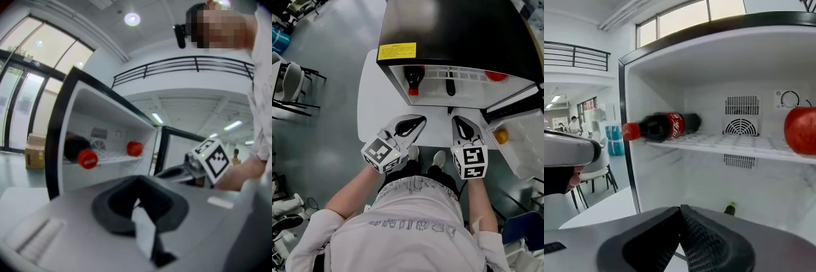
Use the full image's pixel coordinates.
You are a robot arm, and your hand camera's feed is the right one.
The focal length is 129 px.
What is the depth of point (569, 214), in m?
1.382
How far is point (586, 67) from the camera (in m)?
3.379
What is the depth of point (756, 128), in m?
0.303
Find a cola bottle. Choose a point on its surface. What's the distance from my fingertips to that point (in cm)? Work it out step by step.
Where the fingertips would meet: pixel (673, 202), depth ≈ 10.7 cm
Cola bottle: pixel (660, 128), depth ≈ 24.2 cm
Ahead = object depth - fingertip depth = 24.2 - 10.7 = 13.5 cm
Right of the fingertips ≈ -3.2 cm
Down from the fingertips ≈ -7.9 cm
Distance = sqrt(ahead^2 + right^2 + down^2) = sqrt(13.5^2 + (-3.2)^2 + (-7.9)^2) = 16.0 cm
